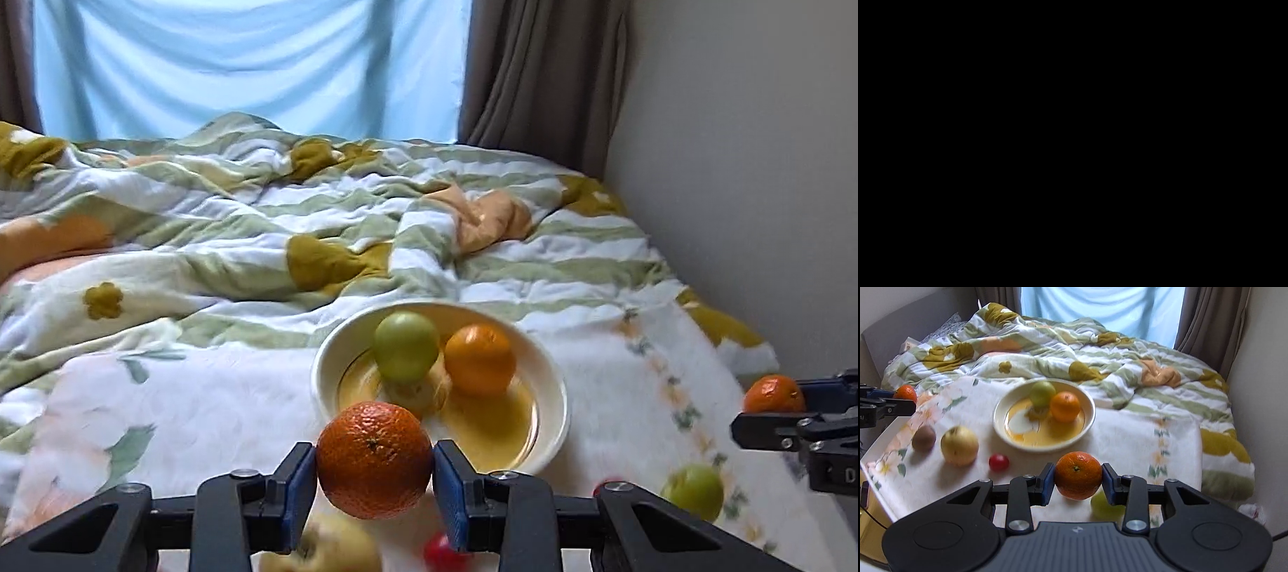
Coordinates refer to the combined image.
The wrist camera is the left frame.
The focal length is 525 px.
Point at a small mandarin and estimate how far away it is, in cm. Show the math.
Location: (373, 459)
Edges: (370, 400), (380, 519)
Span in the image = sqrt((380 - 370)^2 + (519 - 400)^2) = 119 px
Physical span ≈ 3.3 cm
Distance = focal length * physical span / span in the image = 525 * 3.3 / 119 = 14.6 cm
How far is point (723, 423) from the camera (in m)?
0.404
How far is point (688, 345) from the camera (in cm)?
47.6
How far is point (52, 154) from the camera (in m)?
0.837
